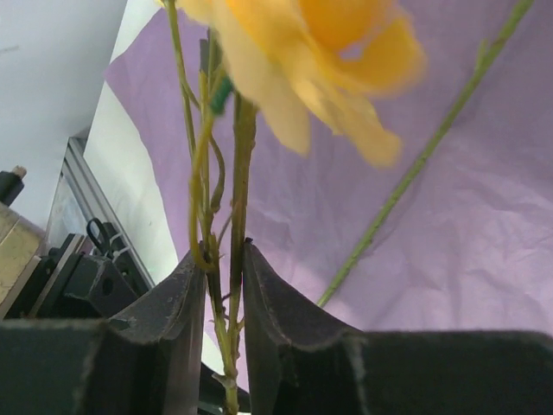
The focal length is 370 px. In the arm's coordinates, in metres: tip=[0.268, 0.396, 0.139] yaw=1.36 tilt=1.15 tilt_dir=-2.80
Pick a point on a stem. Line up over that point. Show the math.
Stem: at (486, 58)
Spot straight below the gripper: (224, 250)
Gap right in the picture ≈ 0.058 m
Gap up in the picture ≈ 0.094 m
Picture right, in the arm's axes = (cos(yaw), sin(yaw)) = (cos(1.36), sin(1.36)) = (0.209, 0.978)
Picture up, in the arm's axes = (-sin(yaw), cos(yaw)) = (-0.978, 0.209)
Move = gap right * picture right + gap up * picture up = 0.058 * (0.209, 0.978) + 0.094 * (-0.978, 0.209) = (-0.080, 0.076) m
Goal = tip + move = (0.268, 0.396) + (-0.080, 0.076) = (0.188, 0.472) m
Length of the move = sqrt((-0.080)^2 + 0.076^2) = 0.110 m
Lined up before moving (within 0.02 m)? 0.110 >= 0.02, so no
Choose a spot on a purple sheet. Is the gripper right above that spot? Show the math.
Purple sheet: at (476, 263)
Spot straight below the gripper: (224, 250)
Gap right in the picture ≈ 0.053 m
Gap up in the picture ≈ -0.013 m
Picture right, in the arm's axes = (cos(yaw), sin(yaw)) = (cos(1.36), sin(1.36)) = (0.209, 0.978)
Picture up, in the arm's axes = (-sin(yaw), cos(yaw)) = (-0.978, 0.209)
Move = gap right * picture right + gap up * picture up = 0.053 * (0.209, 0.978) + (-0.013) * (-0.978, 0.209) = (0.024, 0.049) m
Goal = tip + move = (0.268, 0.396) + (0.024, 0.049) = (0.292, 0.445) m
Length of the move = sqrt(0.024^2 + 0.049^2) = 0.055 m
Lined up (within 0.02 m)? 0.055 >= 0.02, so no
